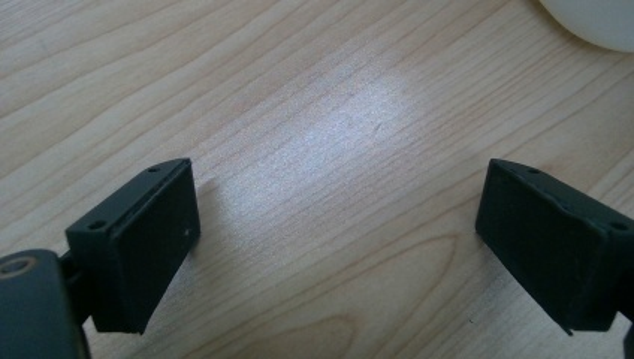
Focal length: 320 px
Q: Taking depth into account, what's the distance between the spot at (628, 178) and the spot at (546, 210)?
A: roughly 6.8 cm
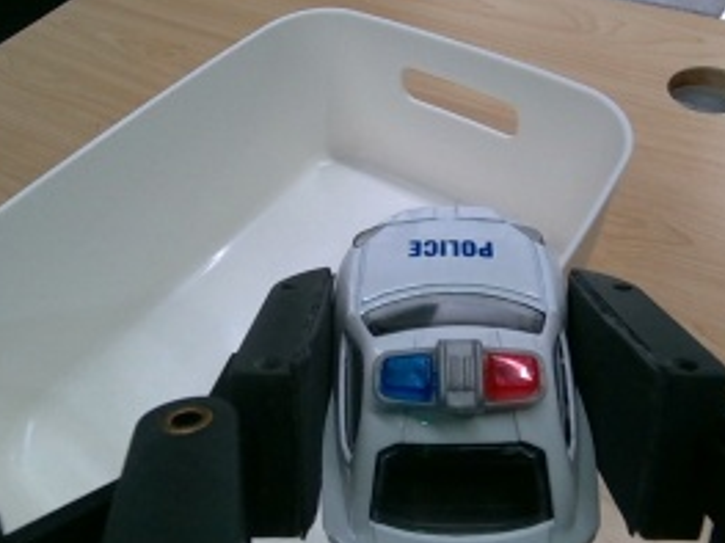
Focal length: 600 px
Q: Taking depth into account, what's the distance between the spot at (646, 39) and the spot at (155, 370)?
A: roughly 38.6 cm
